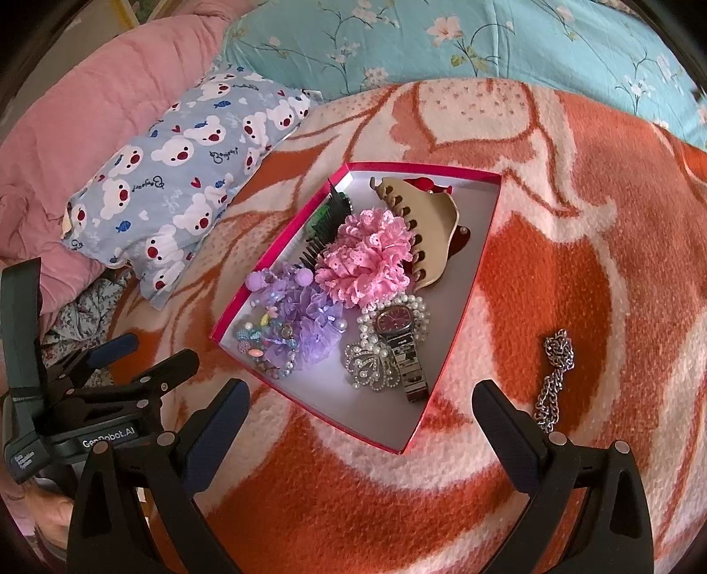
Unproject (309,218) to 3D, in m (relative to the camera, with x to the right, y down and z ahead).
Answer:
(-0.061, -0.103, 0.316)

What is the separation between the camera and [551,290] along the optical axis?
0.201m

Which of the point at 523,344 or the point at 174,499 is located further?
the point at 523,344

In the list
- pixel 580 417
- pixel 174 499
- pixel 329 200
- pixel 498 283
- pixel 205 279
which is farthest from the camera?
pixel 205 279

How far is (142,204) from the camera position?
12.22 inches

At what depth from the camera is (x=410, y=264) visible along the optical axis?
224 millimetres

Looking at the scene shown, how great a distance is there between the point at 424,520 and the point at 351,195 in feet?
1.158

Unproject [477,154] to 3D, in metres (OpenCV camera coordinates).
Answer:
(0.159, -0.200, 0.302)

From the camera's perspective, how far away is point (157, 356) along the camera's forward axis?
301 mm

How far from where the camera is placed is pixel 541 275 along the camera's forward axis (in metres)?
0.209

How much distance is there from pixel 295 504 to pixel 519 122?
532 millimetres

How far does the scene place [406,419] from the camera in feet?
0.574

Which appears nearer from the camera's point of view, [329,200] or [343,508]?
[343,508]

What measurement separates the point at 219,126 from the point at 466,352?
20.26 inches

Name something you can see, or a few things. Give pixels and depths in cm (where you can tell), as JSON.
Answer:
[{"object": "silver chain", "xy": [555, 375]}, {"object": "blue bear-print pillow", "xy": [186, 172], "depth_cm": 34.2}, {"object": "red-rimmed shallow box", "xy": [464, 305]}, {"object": "pink scrunchie", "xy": [367, 261], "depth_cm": 21.1}]

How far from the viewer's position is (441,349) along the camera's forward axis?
0.192 meters

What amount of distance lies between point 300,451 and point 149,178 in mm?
449

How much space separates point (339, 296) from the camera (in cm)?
21.2
